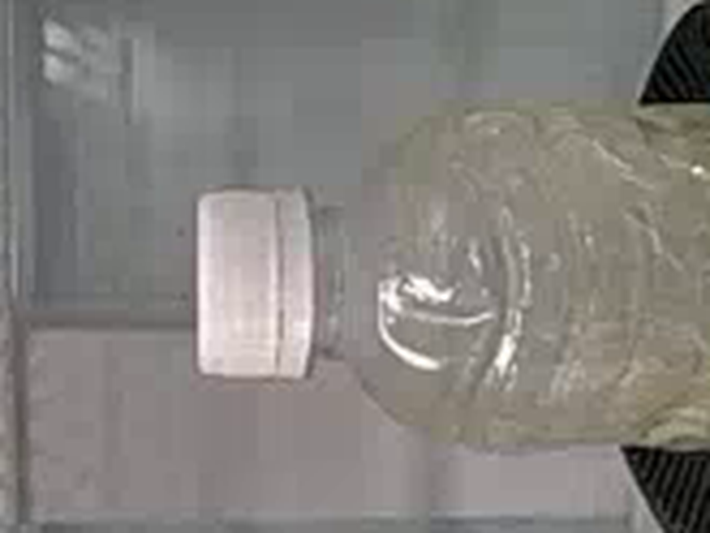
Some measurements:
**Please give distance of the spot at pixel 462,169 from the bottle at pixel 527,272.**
~2.0 centimeters

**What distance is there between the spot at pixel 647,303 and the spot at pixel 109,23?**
~30.9 centimeters

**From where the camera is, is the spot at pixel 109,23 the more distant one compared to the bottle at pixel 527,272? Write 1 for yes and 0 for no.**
1

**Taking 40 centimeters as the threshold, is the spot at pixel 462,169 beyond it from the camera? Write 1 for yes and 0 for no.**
0

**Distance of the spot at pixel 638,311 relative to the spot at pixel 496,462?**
~28.0 centimeters

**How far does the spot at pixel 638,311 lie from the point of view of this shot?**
~14.0 centimeters

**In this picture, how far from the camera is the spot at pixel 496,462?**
~40.8 centimeters

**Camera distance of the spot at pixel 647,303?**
~14.0 centimeters

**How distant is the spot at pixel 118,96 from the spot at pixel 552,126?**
~28.2 centimeters

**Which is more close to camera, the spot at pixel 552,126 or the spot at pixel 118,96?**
the spot at pixel 552,126

